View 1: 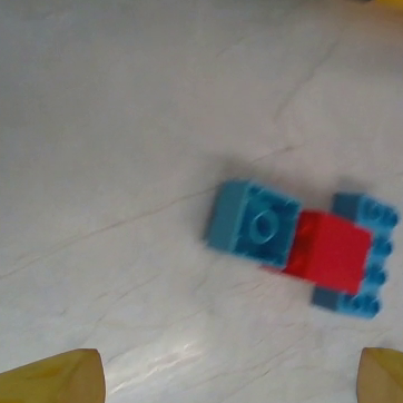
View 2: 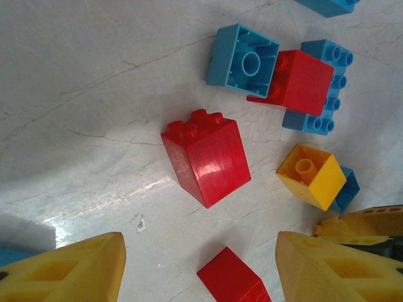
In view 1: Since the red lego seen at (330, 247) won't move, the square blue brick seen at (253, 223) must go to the right in the image to meet it.
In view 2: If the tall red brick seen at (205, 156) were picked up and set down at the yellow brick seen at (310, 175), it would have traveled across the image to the right.
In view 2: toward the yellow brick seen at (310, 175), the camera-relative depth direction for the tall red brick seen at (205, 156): farther
